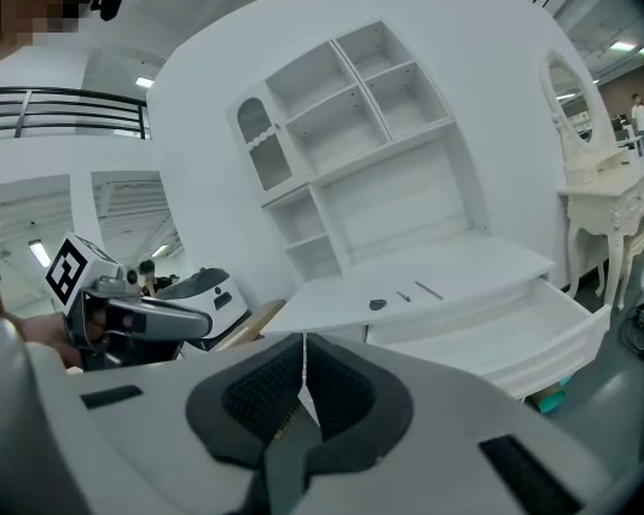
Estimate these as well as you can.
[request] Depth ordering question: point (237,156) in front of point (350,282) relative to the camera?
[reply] no
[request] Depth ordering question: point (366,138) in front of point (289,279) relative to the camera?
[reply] yes
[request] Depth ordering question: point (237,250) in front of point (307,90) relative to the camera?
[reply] no
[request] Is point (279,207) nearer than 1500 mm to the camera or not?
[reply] yes
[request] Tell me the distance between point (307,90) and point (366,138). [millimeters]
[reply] 487 mm
